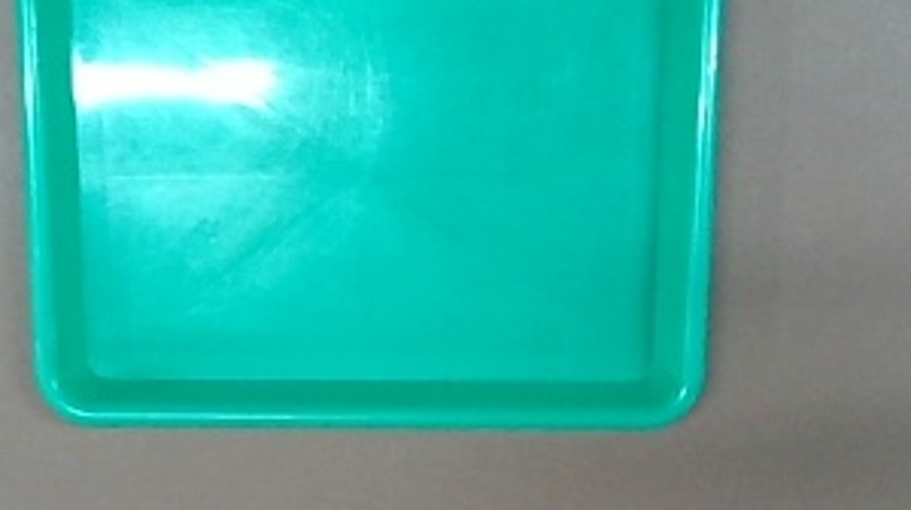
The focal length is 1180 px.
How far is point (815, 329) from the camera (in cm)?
60.9
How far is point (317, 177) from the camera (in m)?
0.598
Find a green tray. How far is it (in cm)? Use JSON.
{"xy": [375, 174], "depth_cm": 59.7}
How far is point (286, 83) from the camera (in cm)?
58.9
